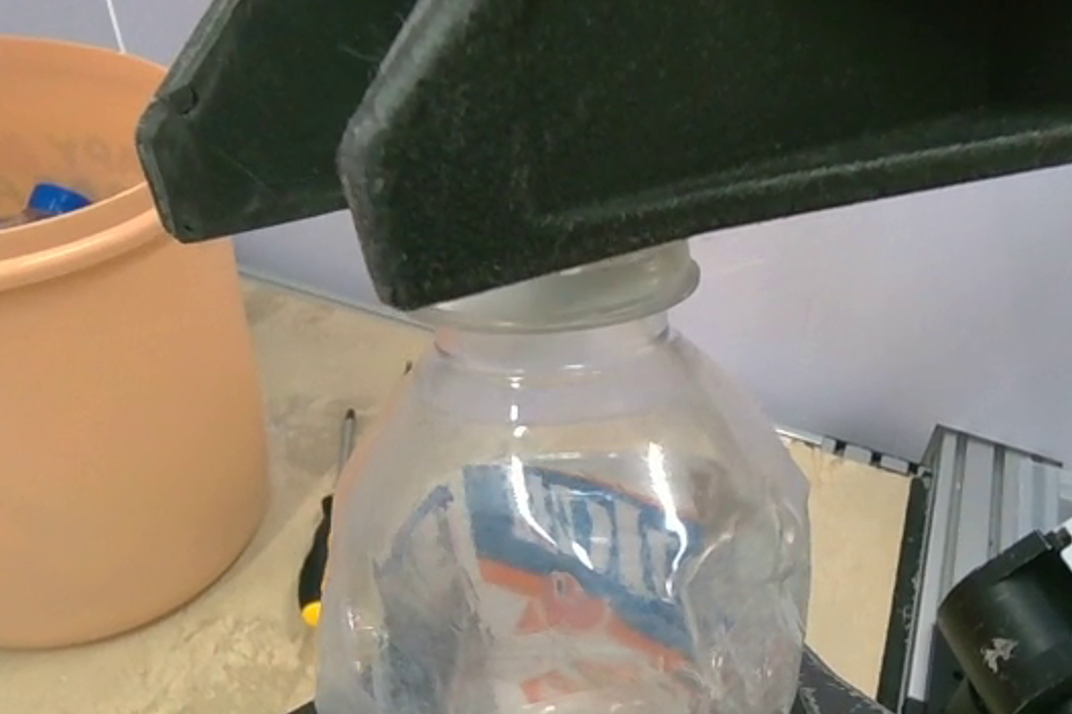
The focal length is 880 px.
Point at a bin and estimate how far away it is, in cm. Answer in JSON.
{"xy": [23, 414], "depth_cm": 36.2}
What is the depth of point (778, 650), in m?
0.094
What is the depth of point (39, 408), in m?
0.364
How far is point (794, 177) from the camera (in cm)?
8.1
